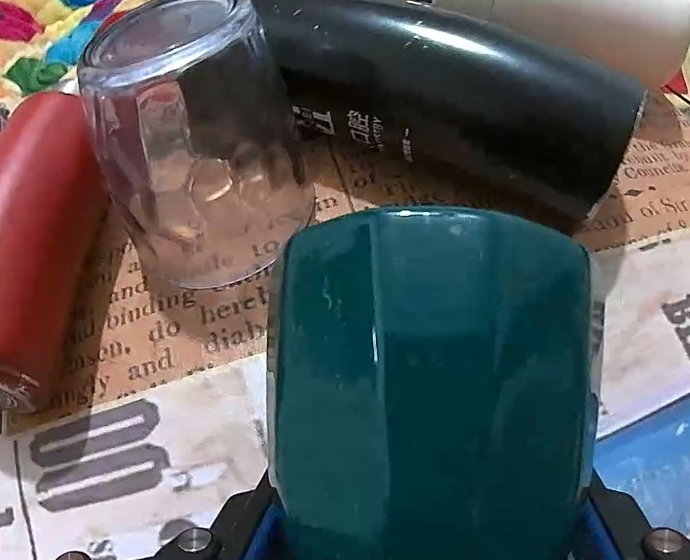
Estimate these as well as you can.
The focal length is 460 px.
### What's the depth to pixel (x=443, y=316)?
6.6 cm

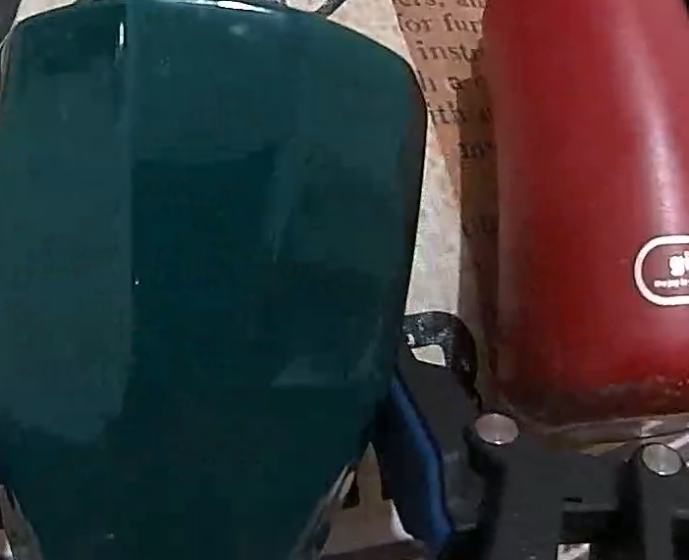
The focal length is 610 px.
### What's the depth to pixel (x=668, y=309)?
9.1 cm

